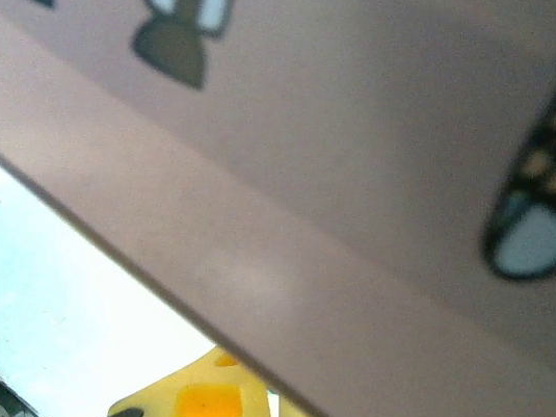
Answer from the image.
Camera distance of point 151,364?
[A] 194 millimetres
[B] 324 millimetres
A
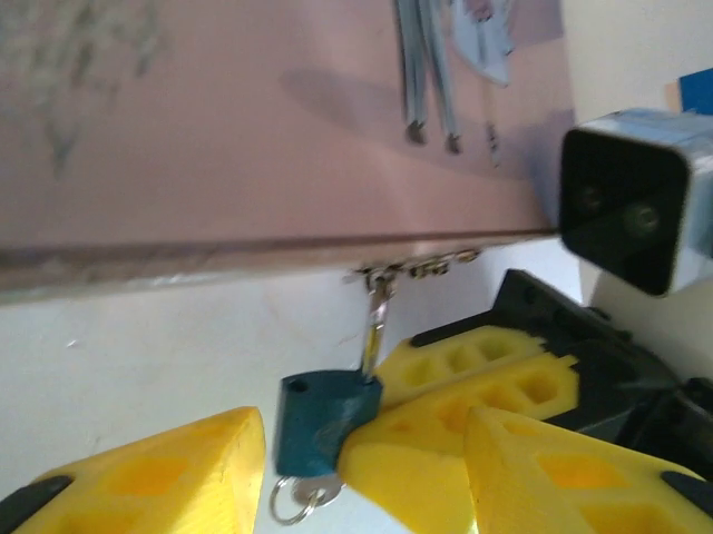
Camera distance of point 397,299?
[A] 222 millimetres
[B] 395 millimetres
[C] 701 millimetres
A
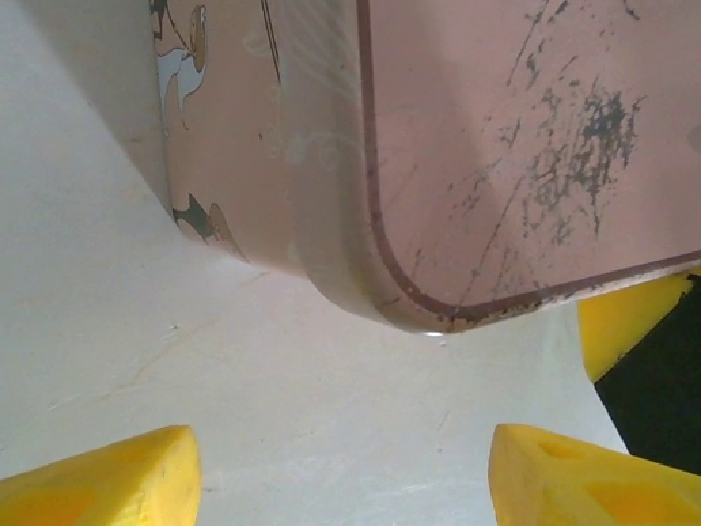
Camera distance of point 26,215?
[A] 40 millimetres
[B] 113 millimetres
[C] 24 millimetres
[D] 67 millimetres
B
